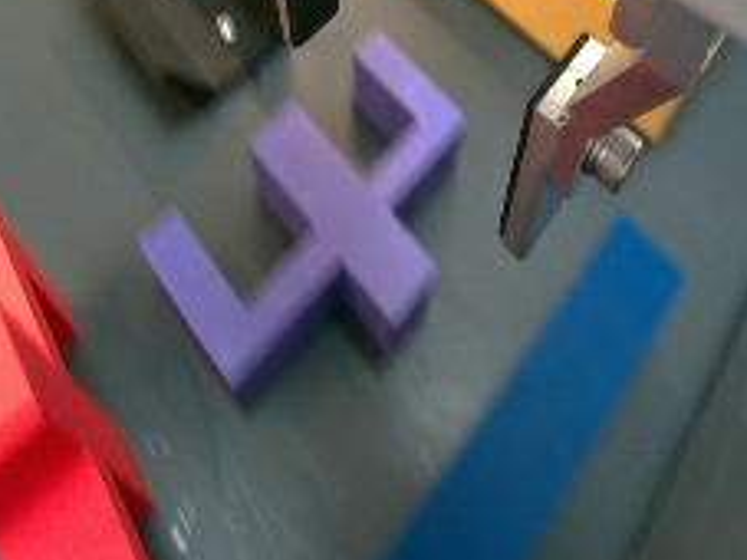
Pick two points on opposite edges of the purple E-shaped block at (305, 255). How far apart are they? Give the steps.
Physical size ≈ 15.3 cm
Endpoints: (204, 344), (462, 119)
Apparent size = √((462 - 204)² + (344 - 119)²) = 342 px
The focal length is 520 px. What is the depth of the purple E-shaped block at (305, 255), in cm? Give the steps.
Depth = focal length × physical size / apparent size = 520 × 15.3 / 342 = 23.3 cm
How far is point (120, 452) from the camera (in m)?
0.201
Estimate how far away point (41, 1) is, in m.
0.329
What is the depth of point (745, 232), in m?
0.294
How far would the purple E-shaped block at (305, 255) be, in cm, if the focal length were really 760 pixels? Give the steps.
Depth = focal length × physical size / apparent size = 760 × 15.3 / 342 = 34.0 cm
